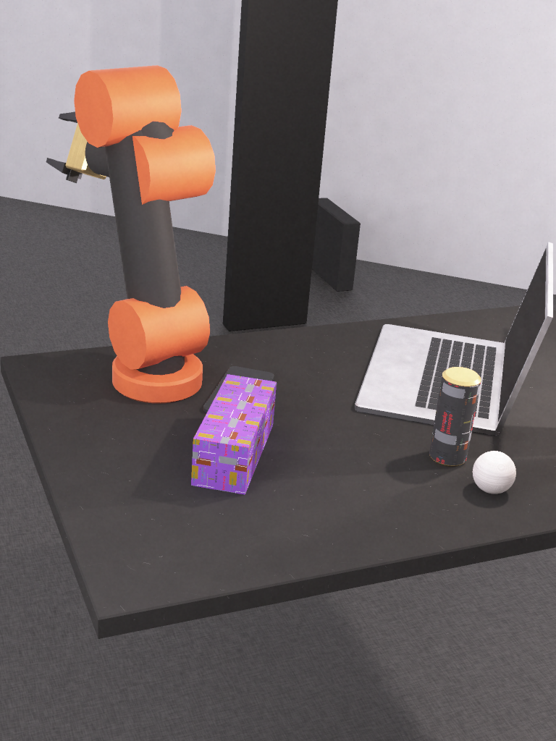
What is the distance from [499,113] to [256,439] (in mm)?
2751

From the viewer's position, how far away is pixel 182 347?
1.584 meters

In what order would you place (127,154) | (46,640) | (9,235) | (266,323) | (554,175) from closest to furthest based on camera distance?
(127,154) < (46,640) < (266,323) < (554,175) < (9,235)

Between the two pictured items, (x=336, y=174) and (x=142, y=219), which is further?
(x=336, y=174)

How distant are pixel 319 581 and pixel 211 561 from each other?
129 mm

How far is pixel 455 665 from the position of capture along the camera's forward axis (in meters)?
2.172

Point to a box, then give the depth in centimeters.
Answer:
[233, 434], 138.2 centimeters

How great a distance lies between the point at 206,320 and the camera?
1.595 metres

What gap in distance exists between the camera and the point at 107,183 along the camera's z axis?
4409 millimetres

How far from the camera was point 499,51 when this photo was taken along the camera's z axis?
12.297 ft

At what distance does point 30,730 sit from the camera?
1932 mm

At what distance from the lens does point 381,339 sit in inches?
72.01

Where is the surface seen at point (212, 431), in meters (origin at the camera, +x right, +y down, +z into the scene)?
(-0.085, 0.079, 1.384)

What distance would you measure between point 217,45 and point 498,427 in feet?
9.332

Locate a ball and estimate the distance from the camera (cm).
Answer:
(494,472), 140.4 cm

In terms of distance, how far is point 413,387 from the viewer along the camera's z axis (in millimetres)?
1675

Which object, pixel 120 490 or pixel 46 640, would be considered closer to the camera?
pixel 120 490

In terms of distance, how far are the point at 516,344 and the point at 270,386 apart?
0.430 m

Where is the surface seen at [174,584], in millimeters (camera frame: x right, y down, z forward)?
(-117, 244, 1215)
